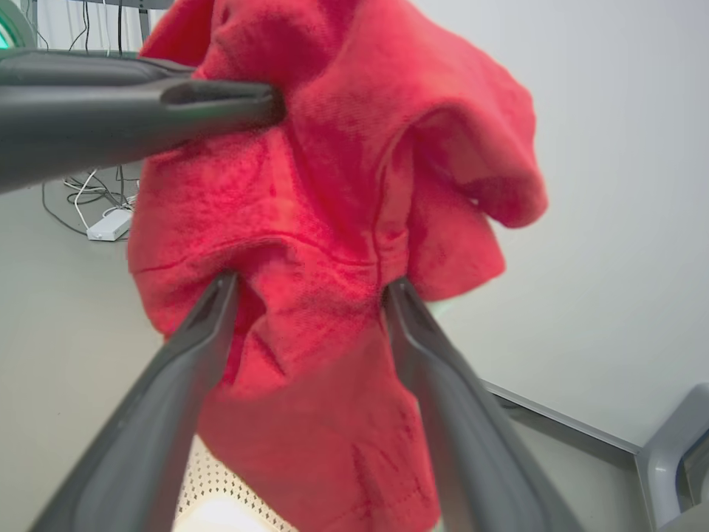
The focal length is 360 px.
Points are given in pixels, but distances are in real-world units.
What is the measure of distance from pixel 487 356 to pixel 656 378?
242mm

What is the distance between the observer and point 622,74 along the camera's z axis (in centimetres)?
45.6

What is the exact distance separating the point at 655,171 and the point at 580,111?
0.120 m

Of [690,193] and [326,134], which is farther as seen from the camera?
[690,193]

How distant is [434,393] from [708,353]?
67.5 centimetres

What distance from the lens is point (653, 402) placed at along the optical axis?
0.595m

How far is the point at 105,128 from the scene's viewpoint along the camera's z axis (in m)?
0.067

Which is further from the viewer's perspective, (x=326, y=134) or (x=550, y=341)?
(x=550, y=341)

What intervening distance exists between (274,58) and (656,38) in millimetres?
548

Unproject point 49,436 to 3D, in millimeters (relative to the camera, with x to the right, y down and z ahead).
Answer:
(-505, 285, 537)

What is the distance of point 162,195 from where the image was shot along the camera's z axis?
91 mm

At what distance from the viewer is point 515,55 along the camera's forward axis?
1.613 feet

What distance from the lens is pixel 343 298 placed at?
9.3 centimetres

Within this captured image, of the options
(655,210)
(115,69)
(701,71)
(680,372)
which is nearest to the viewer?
(115,69)

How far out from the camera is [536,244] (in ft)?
1.890

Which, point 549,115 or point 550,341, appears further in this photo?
point 550,341

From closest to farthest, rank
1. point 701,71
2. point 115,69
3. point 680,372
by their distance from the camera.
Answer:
point 115,69
point 701,71
point 680,372

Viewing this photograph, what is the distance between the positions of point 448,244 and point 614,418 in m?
0.718

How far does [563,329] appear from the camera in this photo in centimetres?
61.1

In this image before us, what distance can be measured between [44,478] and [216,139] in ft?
2.249

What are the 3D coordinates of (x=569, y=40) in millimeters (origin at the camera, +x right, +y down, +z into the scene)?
(266, -281, 463)

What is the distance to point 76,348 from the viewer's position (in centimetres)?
69.8

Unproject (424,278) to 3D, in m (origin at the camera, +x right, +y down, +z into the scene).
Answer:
(0.019, 0.003, 0.102)
